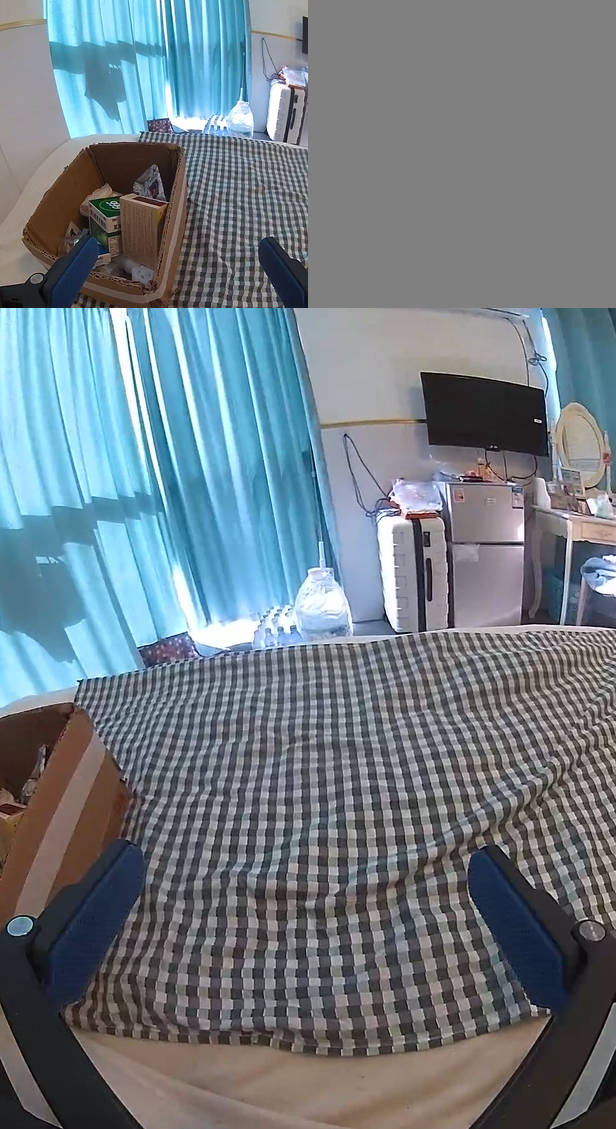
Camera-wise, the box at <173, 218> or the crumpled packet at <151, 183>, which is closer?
I'd say the box.
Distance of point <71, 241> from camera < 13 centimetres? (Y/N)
N
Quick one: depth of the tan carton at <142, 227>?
The tan carton at <142, 227> sits about 26.2 centimetres away.
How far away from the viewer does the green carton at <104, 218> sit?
The green carton at <104, 218> sits about 29.1 centimetres away.
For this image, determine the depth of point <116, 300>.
That's 21.0 centimetres.
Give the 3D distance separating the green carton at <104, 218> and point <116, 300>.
About 12.8 centimetres.
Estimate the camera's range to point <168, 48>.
196.4 centimetres, roughly.
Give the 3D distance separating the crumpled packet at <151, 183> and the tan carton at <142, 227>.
I'd say 9.3 centimetres.
